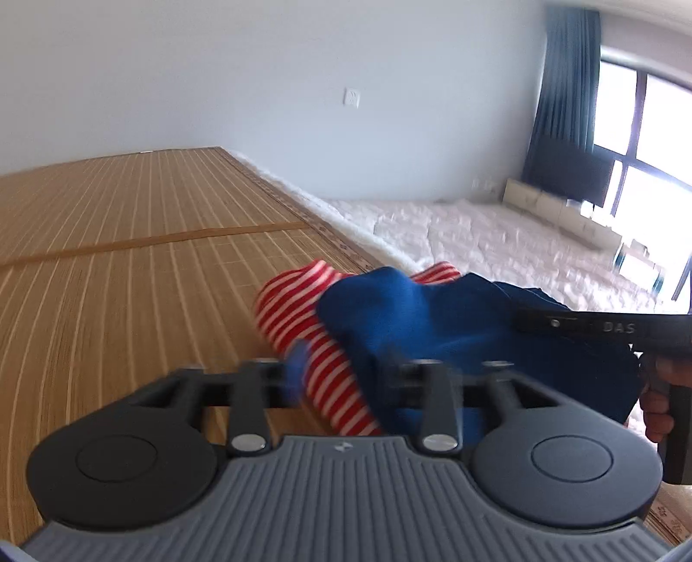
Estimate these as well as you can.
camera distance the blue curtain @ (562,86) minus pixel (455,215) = 35 cm
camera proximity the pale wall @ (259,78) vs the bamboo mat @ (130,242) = the bamboo mat
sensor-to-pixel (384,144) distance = 156 cm
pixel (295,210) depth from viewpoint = 50 cm
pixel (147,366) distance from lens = 18 cm
